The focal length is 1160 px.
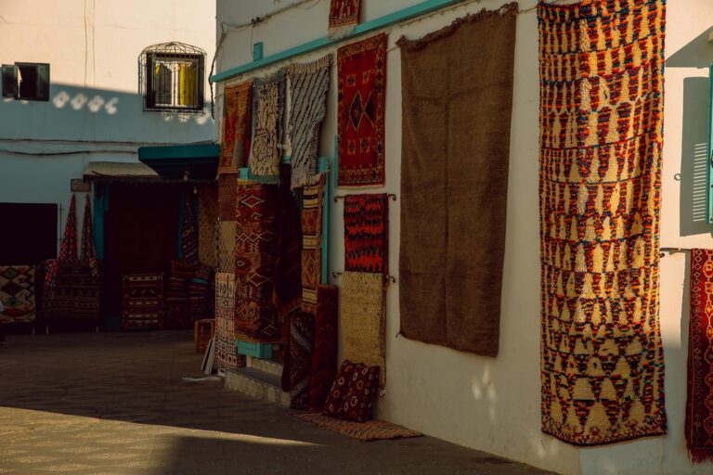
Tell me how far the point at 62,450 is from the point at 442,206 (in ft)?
10.3

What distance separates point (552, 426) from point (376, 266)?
260 cm

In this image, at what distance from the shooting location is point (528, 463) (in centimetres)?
734

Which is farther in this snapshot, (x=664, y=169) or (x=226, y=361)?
(x=226, y=361)

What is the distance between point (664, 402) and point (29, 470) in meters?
3.96

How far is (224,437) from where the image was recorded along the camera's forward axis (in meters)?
8.49

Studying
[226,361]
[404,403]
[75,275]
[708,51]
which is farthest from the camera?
[75,275]

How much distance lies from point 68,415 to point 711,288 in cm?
539

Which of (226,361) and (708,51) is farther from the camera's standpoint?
(226,361)

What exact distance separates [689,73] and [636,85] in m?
0.37

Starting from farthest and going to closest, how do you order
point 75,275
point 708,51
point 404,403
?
point 75,275, point 404,403, point 708,51

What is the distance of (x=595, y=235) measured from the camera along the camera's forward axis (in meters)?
6.79

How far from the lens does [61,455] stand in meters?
7.87

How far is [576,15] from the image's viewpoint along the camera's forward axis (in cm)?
679

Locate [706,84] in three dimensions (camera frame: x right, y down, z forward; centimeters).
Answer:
(208, -91, 688)

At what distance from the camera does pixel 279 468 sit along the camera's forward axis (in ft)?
24.1

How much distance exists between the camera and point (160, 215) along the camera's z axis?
18.2 metres

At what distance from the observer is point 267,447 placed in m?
8.09

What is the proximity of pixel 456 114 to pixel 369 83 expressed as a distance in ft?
4.57

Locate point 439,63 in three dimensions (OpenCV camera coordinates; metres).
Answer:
(0.60, -1.25, 8.33)

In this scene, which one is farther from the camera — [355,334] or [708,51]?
[355,334]

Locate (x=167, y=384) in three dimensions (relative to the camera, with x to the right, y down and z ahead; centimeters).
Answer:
(-188, 146, 1150)

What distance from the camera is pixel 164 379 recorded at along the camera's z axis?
11.9 meters
